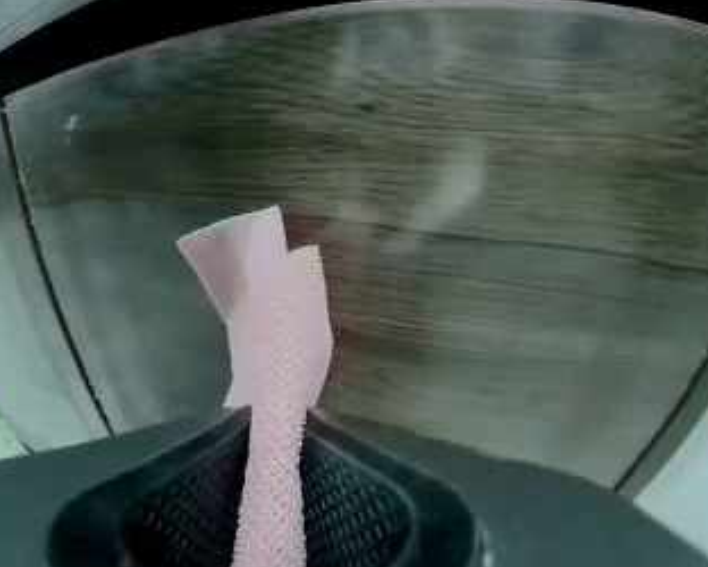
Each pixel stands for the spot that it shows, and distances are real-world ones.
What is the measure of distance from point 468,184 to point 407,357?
71mm

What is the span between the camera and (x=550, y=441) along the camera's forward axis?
0.483ft

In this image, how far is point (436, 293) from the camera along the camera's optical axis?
125 mm

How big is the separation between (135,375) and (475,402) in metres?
0.203

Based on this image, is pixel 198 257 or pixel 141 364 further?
pixel 141 364

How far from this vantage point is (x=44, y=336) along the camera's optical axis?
0.216 metres

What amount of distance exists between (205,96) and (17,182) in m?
0.162

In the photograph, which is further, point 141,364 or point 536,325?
point 141,364

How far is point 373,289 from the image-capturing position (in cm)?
12.9

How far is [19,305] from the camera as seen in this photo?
20.7 cm

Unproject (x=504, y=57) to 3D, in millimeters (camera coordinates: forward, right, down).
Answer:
(85, 46, -61)

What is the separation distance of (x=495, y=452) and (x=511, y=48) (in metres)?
0.162

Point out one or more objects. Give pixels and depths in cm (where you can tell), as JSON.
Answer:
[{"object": "pink cloth", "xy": [266, 432]}, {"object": "cabinet doors", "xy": [452, 227], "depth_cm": 11.2}]

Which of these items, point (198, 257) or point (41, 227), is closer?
point (198, 257)

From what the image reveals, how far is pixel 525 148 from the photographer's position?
0.096 m

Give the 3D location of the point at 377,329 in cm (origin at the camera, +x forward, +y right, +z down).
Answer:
(13.7, 0.9, 1.8)

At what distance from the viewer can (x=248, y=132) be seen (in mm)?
108

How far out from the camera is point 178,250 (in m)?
0.140
